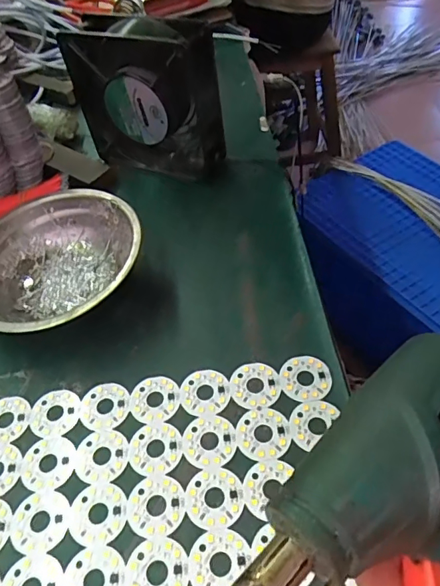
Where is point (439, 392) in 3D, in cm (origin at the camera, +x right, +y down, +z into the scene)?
(6.8, 3.1, 14.5)

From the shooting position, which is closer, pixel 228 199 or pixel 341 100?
pixel 228 199

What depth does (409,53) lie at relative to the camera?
2081 millimetres

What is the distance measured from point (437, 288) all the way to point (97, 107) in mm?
740

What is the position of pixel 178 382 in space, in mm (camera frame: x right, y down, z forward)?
(-26, 56, 291)

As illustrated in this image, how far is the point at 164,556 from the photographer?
0.229 metres

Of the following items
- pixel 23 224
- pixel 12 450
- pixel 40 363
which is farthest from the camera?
pixel 23 224

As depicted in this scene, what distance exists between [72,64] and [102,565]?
1.182ft

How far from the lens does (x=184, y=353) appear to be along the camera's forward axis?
30.6 centimetres

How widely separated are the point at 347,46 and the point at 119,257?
2.168 metres

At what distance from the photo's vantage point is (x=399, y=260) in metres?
0.956

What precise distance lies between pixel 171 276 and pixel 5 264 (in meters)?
0.126

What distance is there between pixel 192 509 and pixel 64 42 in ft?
1.150

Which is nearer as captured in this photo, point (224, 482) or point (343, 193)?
point (224, 482)

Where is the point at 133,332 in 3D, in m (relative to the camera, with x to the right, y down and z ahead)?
(-0.060, 0.028, 0.325)

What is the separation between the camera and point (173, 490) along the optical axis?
249mm

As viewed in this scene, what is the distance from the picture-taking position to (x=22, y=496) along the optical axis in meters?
0.254

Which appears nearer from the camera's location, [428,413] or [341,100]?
[428,413]

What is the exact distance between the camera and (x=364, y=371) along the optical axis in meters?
1.062

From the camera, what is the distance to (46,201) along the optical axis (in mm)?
360

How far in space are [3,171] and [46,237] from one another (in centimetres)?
7.8

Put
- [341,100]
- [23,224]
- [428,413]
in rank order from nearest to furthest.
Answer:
[428,413] < [23,224] < [341,100]

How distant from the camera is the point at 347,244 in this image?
1.003 meters
